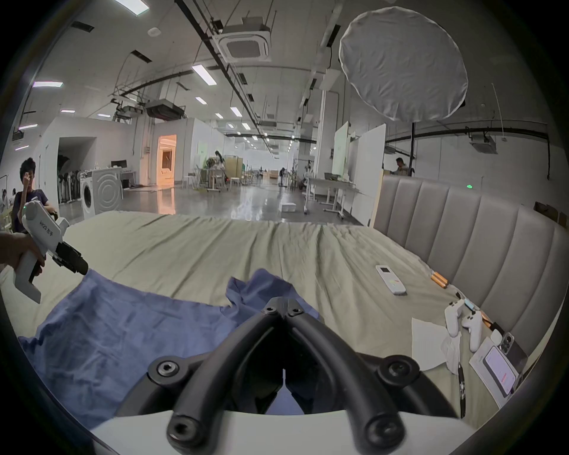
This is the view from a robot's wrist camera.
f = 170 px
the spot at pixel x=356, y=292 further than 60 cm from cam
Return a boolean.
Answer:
False
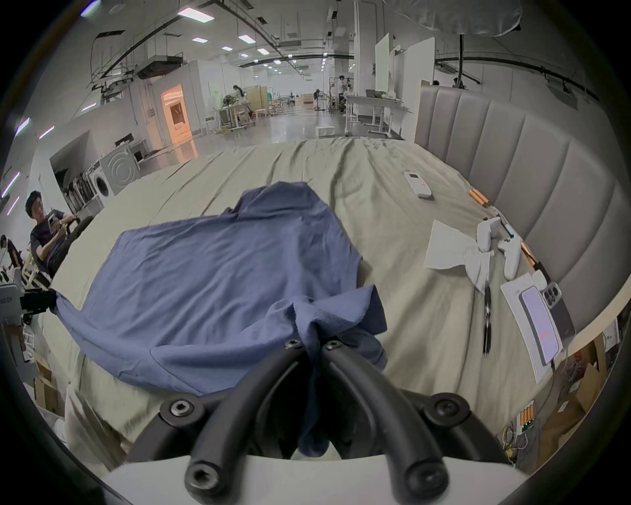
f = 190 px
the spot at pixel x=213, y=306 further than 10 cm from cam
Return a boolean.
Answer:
True
